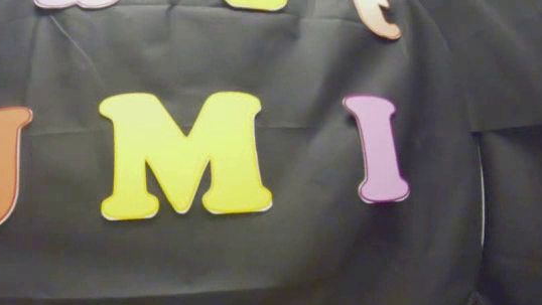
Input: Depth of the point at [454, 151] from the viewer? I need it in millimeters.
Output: 883 mm
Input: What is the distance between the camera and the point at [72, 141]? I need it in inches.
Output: 22.1 in
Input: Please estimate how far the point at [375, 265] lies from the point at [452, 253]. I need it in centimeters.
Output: 31.2 cm
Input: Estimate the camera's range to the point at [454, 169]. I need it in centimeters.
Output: 86.5 cm
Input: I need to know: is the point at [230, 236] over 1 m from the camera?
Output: no
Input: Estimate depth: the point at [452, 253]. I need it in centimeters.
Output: 80.2 cm
